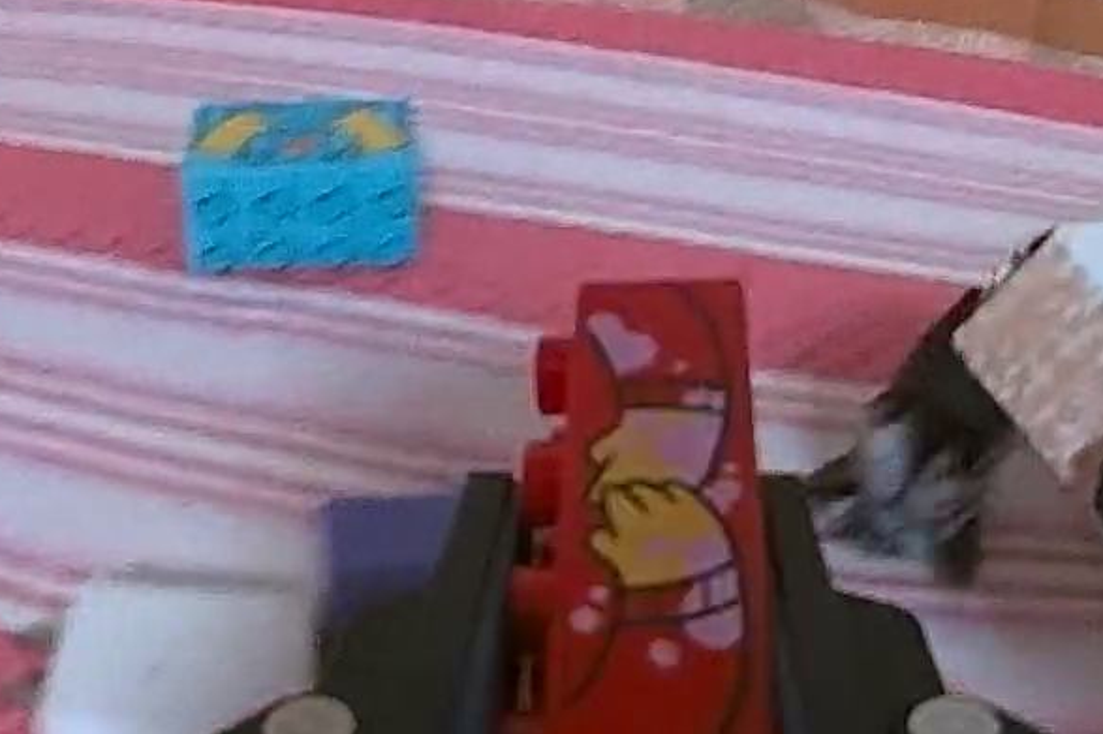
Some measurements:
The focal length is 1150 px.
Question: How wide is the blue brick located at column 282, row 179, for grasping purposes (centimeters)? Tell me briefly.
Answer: Best guess: 6.4 cm.

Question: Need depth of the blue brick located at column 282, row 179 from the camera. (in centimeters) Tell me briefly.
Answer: Approximately 29.1 cm.

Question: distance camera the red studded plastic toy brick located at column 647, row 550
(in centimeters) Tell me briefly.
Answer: 10.0 cm, roughly.

